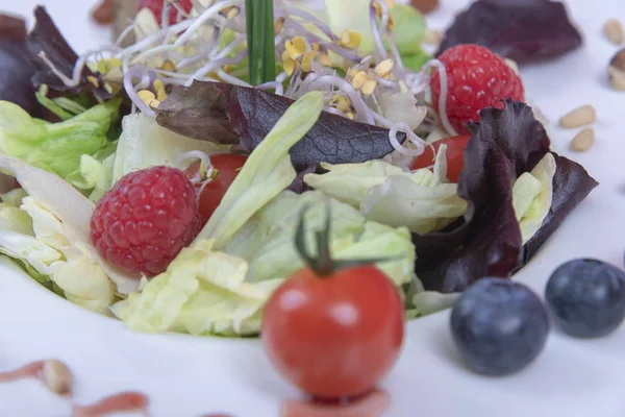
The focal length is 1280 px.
1. What's the distance to the red-tinged lettuce leaf located at column 263, row 117 from the camera position?
249 millimetres
2. Which of the raspberry located at column 146, row 220 and the pine nut located at column 579, row 117 is at the greater distance from the camera?
The pine nut
3. depth of the small cherry tomato located at column 333, row 328
185 millimetres
4. Tell me the distance between the raspberry located at column 146, row 220 and the small cherry tomato located at column 333, row 328.
57 millimetres
5. Ranking the blueberry located at column 499, row 326 and the surface at column 264, row 176 by distance from the camera, which comes out farther?
The surface at column 264, row 176
6. Please verify whether the lens is less than 100 millimetres from the surface at column 199, row 354.
No
7. What is the true 3D distance from the pine nut located at column 579, row 117 to the blueberry located at column 499, row 326?
102 millimetres
